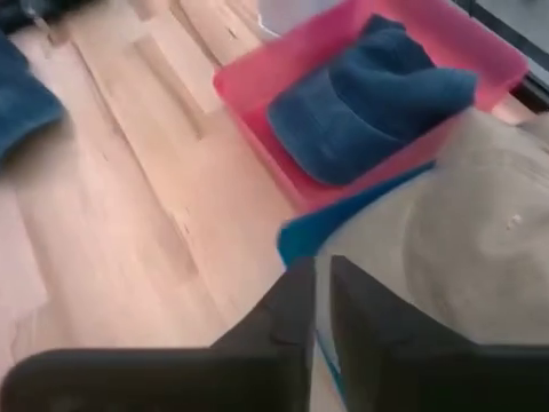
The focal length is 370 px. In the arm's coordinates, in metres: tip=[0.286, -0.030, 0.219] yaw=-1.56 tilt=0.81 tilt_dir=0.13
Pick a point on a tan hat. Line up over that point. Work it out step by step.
Tan hat: pixel (496, 252)
Going straight down, the gripper lands at: (332, 347)
Offset right in the picture ≈ 0.099 m
Offset up in the picture ≈ 0.041 m
Picture right, in the arm's axes = (cos(yaw), sin(yaw)) = (cos(-1.56), sin(-1.56)) = (0.011, -1.000)
Picture up, in the arm's axes = (-sin(yaw), cos(yaw)) = (1.000, 0.011)
Move = offset right · picture right + offset up · picture up = 0.099 · (0.011, -1.000) + 0.041 · (1.000, 0.011) = (0.042, -0.099) m
Target = tip + move = (0.286, -0.030) + (0.042, -0.099) = (0.328, -0.129) m
Distance to move = √(0.042² + (-0.099)²) = 0.108 m
Lined up to begin with (within 0.02 m)? 0.108 ≥ 0.02, so no
